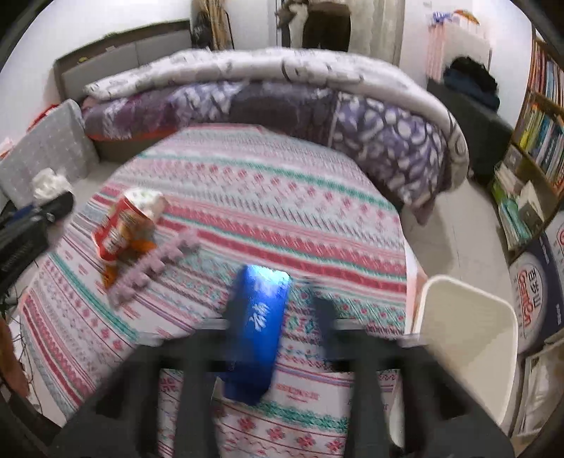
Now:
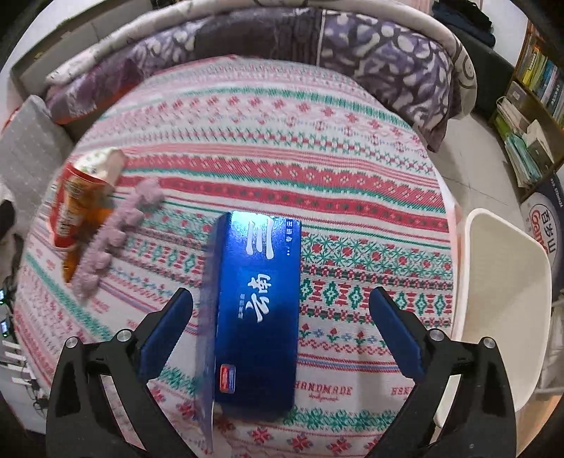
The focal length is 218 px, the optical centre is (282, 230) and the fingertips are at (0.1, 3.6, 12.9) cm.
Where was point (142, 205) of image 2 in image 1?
[181, 246]
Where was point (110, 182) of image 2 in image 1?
[153, 220]
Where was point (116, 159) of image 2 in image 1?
[160, 203]
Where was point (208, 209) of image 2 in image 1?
[232, 260]
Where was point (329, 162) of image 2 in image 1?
[323, 237]
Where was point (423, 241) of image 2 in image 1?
[383, 299]
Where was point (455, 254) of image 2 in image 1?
[409, 310]
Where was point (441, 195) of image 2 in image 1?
[405, 266]
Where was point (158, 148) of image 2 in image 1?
[196, 205]
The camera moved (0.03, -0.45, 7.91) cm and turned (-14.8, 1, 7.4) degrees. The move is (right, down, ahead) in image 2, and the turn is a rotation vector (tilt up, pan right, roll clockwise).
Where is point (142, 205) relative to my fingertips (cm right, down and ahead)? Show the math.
Same point in image 1: (181, 246)
Lens distortion: too large to triangulate
Estimated depth ≈ 17.1 cm
Right of the camera ≈ -13.0 cm
Down from the camera ≈ -2.3 cm
Offset = (right, down, depth) - fingertips = (-13.0, -2.3, 17.1) - (0.1, 3.6, 12.9) = (-13.1, -5.9, 4.2) cm
Would the fingertips close on that exact spot? no
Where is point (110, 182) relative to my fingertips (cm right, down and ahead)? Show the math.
Same point in image 1: (153, 220)
Lens distortion: too large to triangulate
Estimated depth ≈ 18.9 cm
Right of the camera ≈ -19.9 cm
Down from the camera ≈ -5.6 cm
Offset = (right, down, depth) - fingertips = (-19.9, -5.6, 18.9) - (0.1, 3.6, 12.9) = (-20.0, -9.2, 6.0) cm
Would the fingertips close on that exact spot? no
